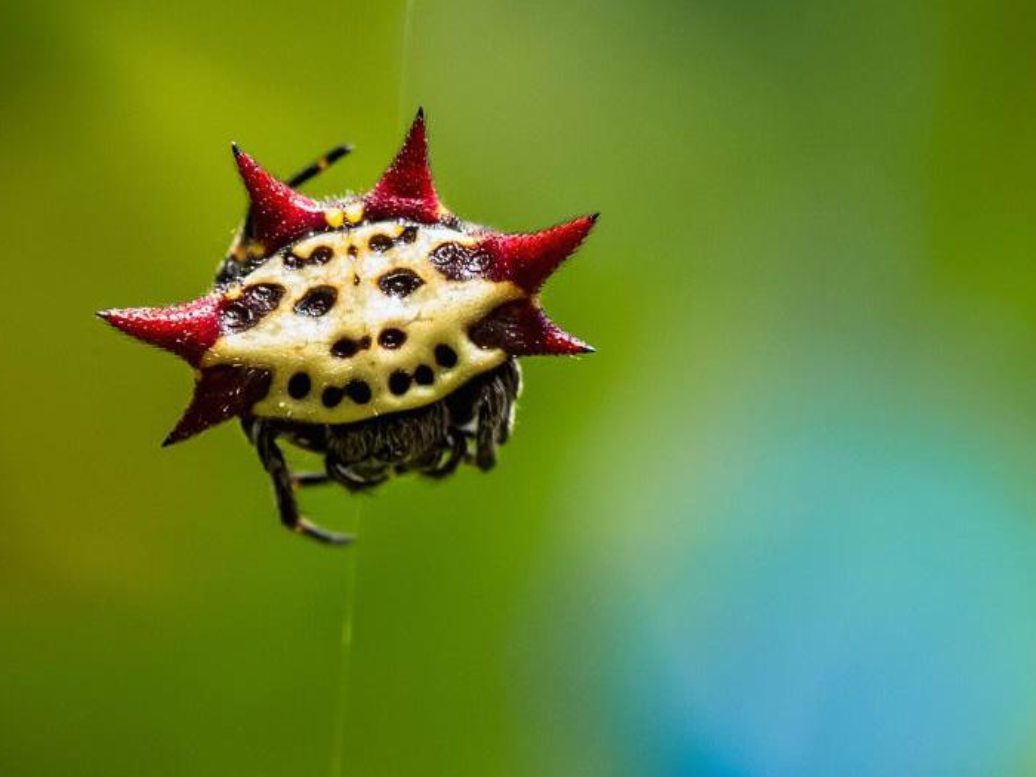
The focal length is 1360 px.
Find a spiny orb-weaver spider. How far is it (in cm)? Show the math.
Position in the image: (364, 330)
Endpoints: (105, 320), (580, 241)
Apparent span = sqrt((580 - 105)^2 + (320 - 241)^2) = 482 px
Real span ≈ 1.2 cm
Depth = focal length * real span / apparent span = 1360 * 1.2 / 482 = 3.4 cm
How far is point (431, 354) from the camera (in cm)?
3.4
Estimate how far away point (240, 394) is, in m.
0.034
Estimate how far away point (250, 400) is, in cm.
3.4
